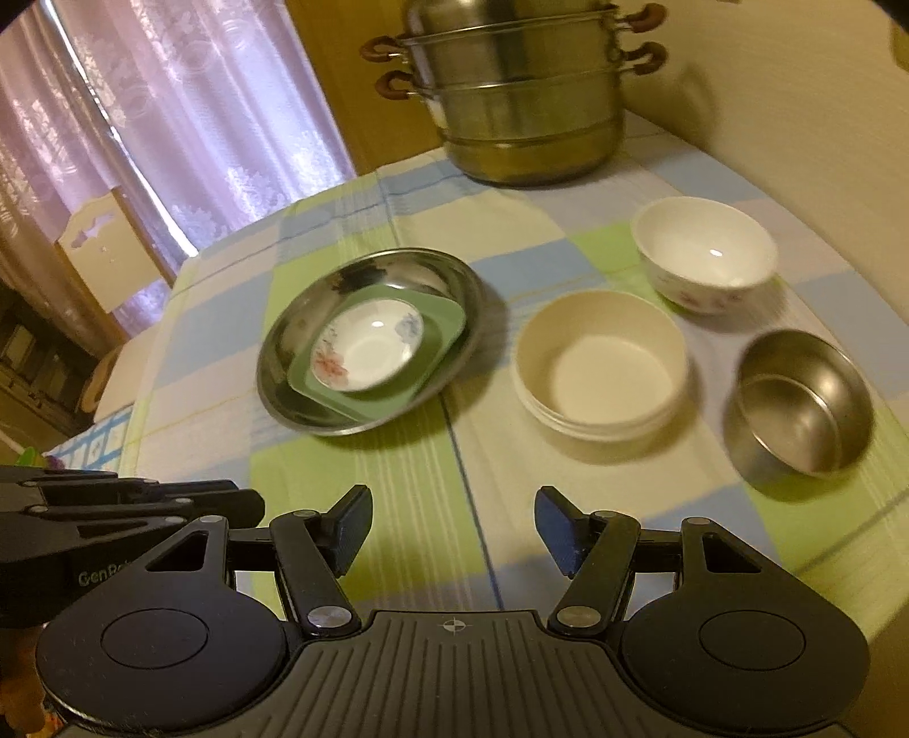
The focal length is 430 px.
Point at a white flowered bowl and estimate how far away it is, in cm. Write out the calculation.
Position in the image: (370, 342)
Edge pixels: (313, 374), (421, 316)
Apparent size = √((421 − 313)² + (374 − 316)²) = 123 px
Actual size ≈ 10.7 cm
Distance = focal length × actual size ÷ apparent size = 430 × 10.7 ÷ 123 = 37.4 cm
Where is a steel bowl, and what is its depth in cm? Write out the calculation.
Position in the image: (433, 272)
Edge pixels: (263, 405), (477, 276)
Apparent size = √((477 − 263)² + (405 − 276)²) = 250 px
Actual size ≈ 21.2 cm
Distance = focal length × actual size ÷ apparent size = 430 × 21.2 ÷ 250 = 36.5 cm
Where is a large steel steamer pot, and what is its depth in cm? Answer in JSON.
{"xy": [522, 98], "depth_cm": 38.3}
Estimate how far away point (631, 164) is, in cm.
48.0
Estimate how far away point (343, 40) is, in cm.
46.0
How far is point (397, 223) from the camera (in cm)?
51.4
